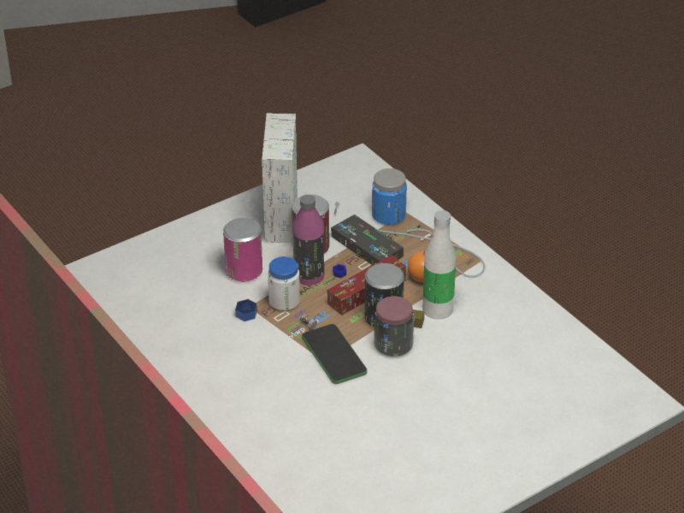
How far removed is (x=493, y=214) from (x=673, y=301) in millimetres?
613

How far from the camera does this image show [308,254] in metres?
3.153

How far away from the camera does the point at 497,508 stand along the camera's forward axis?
275.5 cm

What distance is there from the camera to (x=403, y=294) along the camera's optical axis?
307.7cm

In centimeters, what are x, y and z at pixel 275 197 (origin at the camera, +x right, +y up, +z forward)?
(-13.2, 11.7, 323.4)

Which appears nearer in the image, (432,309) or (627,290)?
(432,309)

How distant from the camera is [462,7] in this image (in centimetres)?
572.7

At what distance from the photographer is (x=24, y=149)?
5.069m

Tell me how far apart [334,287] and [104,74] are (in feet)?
8.120

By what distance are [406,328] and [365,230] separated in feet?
1.159

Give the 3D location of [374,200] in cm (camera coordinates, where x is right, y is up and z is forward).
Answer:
(6.7, 11.5, 332.4)

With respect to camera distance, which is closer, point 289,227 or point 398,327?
point 398,327

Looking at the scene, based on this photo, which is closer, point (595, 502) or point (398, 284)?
point (398, 284)

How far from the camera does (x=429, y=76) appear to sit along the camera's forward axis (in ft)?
17.667

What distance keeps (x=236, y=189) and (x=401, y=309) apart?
1.973 metres

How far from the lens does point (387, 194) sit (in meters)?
3.296

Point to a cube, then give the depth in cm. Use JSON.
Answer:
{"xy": [418, 318], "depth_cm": 309.2}

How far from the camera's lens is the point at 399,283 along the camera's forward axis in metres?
3.043
